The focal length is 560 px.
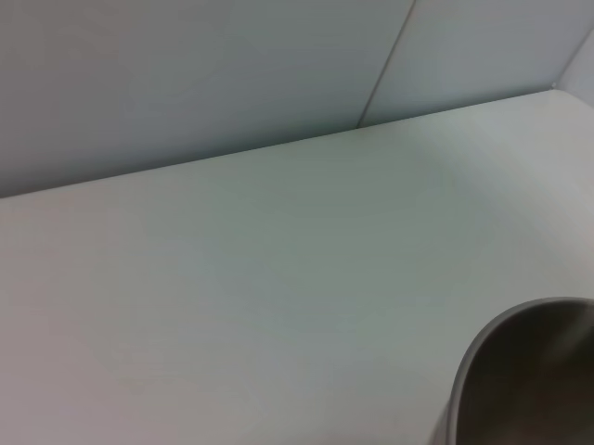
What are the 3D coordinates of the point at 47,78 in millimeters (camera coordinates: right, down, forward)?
(-137, -83, 323)

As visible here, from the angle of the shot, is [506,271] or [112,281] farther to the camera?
[506,271]

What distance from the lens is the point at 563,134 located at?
2.169 feet

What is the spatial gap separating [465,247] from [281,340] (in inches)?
7.51

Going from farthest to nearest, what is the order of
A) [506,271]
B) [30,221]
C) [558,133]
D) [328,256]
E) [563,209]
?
1. [558,133]
2. [563,209]
3. [506,271]
4. [328,256]
5. [30,221]

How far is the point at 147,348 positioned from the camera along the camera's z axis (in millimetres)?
294

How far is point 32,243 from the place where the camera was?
321 millimetres

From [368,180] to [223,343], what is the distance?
216 mm

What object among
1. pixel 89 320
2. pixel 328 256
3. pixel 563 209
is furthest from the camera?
pixel 563 209

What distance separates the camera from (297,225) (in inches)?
15.76

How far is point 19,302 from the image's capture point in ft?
0.95

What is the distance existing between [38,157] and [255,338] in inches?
7.04

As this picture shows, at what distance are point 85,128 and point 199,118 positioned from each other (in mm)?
84

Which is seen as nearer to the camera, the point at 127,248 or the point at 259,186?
the point at 127,248

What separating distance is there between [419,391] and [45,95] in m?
0.27

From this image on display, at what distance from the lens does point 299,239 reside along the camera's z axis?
390mm

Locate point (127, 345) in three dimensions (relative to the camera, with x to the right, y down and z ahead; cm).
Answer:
(-8.3, 6.2, 29.1)

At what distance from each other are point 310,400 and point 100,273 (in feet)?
0.45

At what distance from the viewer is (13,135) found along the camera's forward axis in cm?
33.6

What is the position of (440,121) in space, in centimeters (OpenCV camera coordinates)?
(15.6, -10.8, 59.2)

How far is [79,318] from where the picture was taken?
294mm

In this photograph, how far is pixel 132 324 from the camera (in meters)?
0.30
